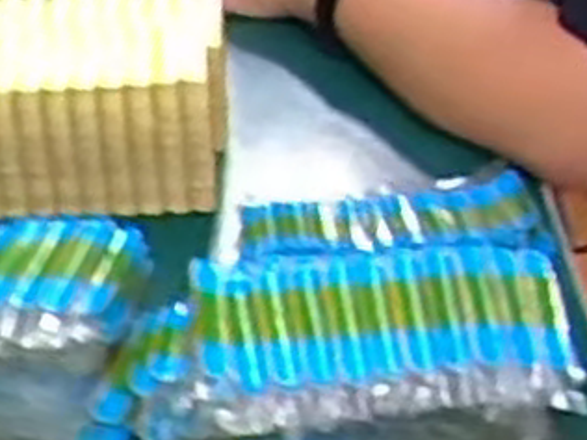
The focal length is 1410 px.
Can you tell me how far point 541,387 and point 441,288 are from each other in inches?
2.71

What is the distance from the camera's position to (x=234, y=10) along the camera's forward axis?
104.8cm

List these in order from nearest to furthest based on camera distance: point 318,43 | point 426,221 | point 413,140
point 426,221 → point 413,140 → point 318,43

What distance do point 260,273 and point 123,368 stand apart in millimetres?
81

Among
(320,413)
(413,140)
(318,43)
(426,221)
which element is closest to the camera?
(320,413)

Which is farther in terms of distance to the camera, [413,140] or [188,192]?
[413,140]

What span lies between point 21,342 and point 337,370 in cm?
14.2

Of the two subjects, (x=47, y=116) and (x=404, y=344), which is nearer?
(x=404, y=344)

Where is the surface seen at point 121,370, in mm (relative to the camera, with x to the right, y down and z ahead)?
(-82, 72, 671)

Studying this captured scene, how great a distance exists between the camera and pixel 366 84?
96.5cm

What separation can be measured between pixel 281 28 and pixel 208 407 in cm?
47.0

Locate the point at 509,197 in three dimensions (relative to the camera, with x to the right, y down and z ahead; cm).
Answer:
(12.3, -1.3, 80.2)

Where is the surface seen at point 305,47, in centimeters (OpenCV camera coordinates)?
(0.9, -12.4, 100.5)

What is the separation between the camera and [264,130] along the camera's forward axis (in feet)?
3.262

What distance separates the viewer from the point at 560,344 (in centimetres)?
64.8

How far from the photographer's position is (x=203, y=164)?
82.5 centimetres

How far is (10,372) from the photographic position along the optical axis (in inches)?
25.49

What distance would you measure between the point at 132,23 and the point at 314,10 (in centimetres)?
19.2

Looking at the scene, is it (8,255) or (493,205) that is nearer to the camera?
(8,255)

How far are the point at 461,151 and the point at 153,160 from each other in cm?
20.6

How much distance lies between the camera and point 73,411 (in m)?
0.657

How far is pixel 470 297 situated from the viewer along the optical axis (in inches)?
26.28

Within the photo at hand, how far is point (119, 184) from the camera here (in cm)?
82.5
